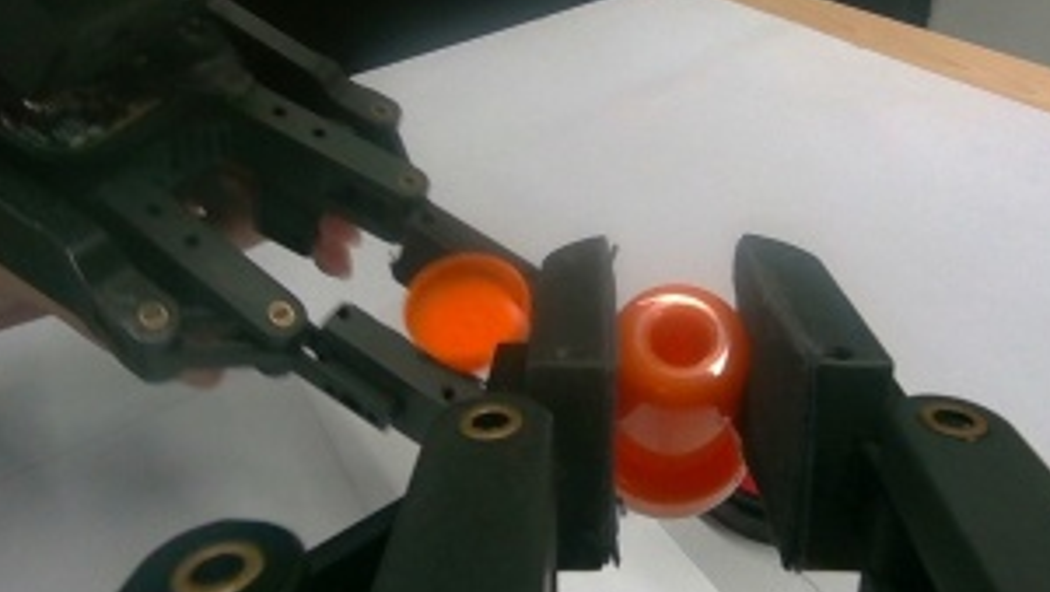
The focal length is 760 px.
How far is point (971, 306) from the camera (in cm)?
29.2
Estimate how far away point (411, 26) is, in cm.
71.2
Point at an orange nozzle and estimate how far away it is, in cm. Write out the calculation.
Location: (467, 306)
Opposite edges: (421, 344), (514, 270)
Span in the image = sqrt((514 - 421)**2 + (344 - 270)**2) = 119 px
Actual span ~ 2.5 cm
Distance from the camera = focal length * actual span / span in the image = 760 * 2.5 / 119 = 16.0 cm
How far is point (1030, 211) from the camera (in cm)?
33.9
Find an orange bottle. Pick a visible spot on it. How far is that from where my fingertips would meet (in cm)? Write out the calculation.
Where the fingertips would meet: pixel (667, 303), depth ~ 11.2 cm
Orange bottle: pixel (684, 338), depth ~ 9.6 cm
Forward = object depth - fingertip depth = 9.6 - 11.2 = -1.6 cm
Right of the fingertips ~ 0.1 cm
Down from the fingertips ~ 0.3 cm
Straight-line distance = sqrt(forward**2 + right**2 + down**2) = sqrt((-1.6)**2 + 0.1**2 + 0.3**2) = 1.6 cm
